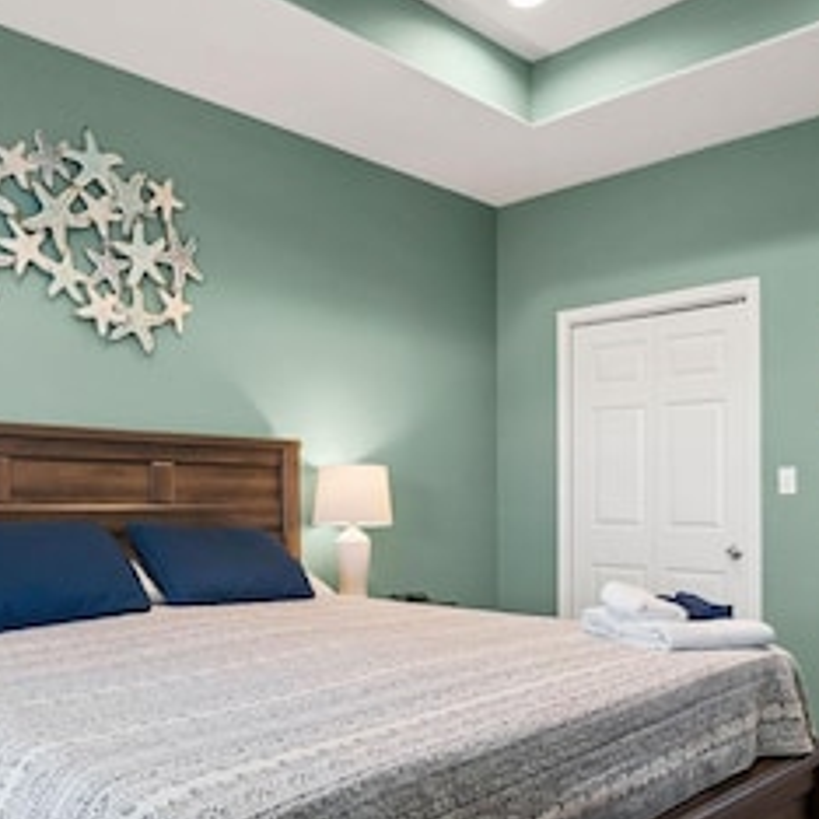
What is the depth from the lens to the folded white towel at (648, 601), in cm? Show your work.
Opposite edges: (599, 592), (687, 616)
Real span across the line of sight ≈ 24.6 cm
Span in pixels = √((687 − 599)² + (616 − 592)²) = 91 px
Focal length ≈ 940 px
Distance from the camera = focal length × real span ÷ span in pixels = 940 × 24.6 ÷ 91 = 254.1 cm
